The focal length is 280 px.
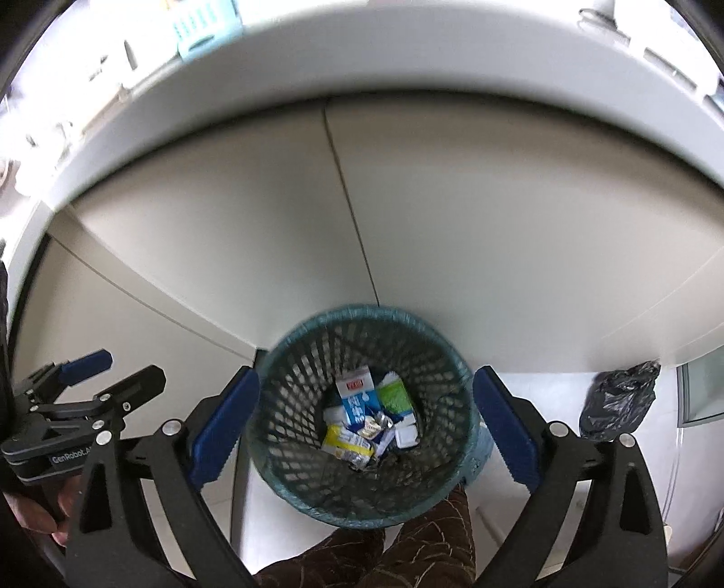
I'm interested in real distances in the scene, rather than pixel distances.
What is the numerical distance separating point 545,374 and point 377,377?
0.581 metres

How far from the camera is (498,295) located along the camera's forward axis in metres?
0.272

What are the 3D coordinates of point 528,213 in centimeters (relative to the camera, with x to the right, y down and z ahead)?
(10.6, -5.4, 15.8)

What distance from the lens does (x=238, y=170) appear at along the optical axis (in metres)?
0.162

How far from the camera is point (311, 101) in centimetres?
11.4

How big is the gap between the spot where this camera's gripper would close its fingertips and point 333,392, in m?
0.407

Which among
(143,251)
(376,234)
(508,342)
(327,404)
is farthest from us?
(327,404)

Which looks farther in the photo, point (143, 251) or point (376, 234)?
point (143, 251)

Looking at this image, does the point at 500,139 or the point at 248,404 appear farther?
the point at 500,139

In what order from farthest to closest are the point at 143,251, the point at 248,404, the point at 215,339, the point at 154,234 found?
1. the point at 215,339
2. the point at 143,251
3. the point at 154,234
4. the point at 248,404

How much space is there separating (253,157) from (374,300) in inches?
8.78

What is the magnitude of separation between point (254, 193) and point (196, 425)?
6.67 inches

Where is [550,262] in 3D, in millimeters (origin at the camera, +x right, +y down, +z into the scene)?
(154, -28, 200)

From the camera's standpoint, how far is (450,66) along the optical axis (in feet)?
0.247

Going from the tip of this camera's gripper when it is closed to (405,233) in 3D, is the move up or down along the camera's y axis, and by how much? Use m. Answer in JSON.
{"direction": "up", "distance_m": 0.084}

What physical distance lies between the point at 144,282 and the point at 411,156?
51.2 cm

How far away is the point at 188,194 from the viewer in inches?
7.27

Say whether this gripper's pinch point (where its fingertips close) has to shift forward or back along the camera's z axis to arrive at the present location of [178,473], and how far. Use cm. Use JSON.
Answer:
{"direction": "back", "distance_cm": 8.4}

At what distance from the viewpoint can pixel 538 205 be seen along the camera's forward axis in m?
0.149

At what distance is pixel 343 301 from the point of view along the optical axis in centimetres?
35.0

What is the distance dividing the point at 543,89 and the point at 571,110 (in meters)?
0.025

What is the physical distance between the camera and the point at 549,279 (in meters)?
0.224

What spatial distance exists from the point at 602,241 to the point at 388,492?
1.229 feet

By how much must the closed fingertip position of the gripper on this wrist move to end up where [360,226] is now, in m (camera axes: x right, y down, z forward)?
(-0.007, -0.090, 0.082)

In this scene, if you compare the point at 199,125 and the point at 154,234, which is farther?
the point at 154,234

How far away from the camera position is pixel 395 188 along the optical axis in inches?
6.59

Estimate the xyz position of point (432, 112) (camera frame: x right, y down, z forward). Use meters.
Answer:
(0.030, -0.087, 0.110)
